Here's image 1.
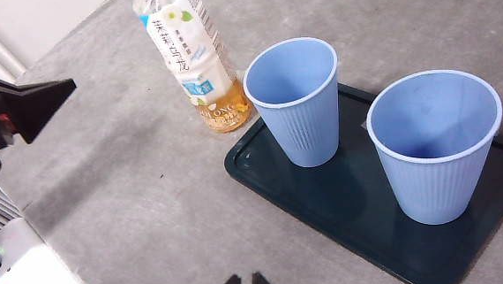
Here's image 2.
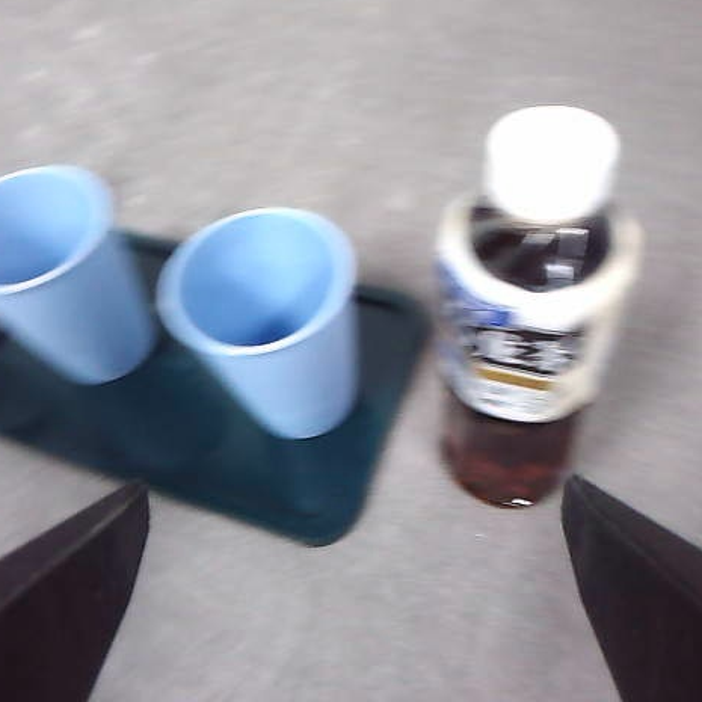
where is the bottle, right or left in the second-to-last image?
Left.
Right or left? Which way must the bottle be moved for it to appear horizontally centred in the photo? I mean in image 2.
Left.
